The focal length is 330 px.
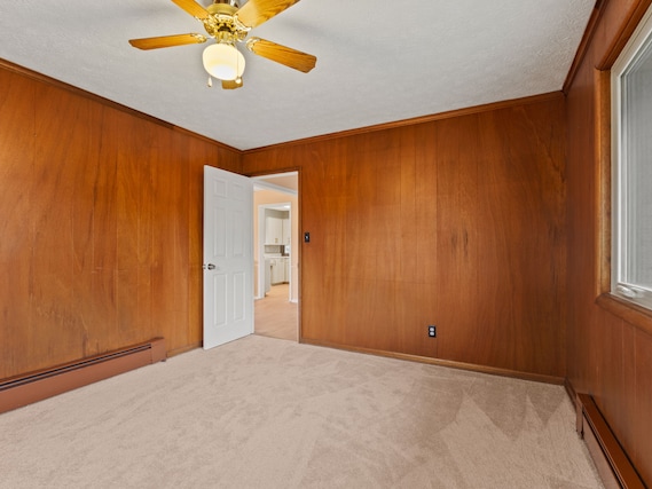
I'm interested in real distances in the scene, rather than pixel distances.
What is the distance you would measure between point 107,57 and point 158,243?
5.49ft

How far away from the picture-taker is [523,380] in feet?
9.33

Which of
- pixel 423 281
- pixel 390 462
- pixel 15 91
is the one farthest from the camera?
pixel 423 281

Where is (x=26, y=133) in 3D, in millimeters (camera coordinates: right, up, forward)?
(-2183, 811, 2282)

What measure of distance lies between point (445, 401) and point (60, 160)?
3466 millimetres

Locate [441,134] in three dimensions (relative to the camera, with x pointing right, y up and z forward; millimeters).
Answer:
(1105, 1060, 3199)

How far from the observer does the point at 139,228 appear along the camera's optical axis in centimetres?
305

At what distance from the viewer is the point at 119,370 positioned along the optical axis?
111 inches

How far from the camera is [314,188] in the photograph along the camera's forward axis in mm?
3817

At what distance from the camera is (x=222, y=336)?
376 centimetres

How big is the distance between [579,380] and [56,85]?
4357 millimetres

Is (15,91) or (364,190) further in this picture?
(364,190)

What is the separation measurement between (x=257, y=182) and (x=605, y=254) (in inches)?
146

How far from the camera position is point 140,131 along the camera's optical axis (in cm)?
306

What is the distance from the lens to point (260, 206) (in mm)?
7062

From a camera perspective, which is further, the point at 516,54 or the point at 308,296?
the point at 308,296

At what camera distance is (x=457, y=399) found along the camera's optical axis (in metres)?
2.48

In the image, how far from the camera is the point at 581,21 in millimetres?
1895

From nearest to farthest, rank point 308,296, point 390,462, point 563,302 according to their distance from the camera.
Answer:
1. point 390,462
2. point 563,302
3. point 308,296

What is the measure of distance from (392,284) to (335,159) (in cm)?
152

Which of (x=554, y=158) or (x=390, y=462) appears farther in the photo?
(x=554, y=158)

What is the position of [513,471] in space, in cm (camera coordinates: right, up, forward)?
(95, -115, 171)

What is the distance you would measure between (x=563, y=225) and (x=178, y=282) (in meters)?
3.64
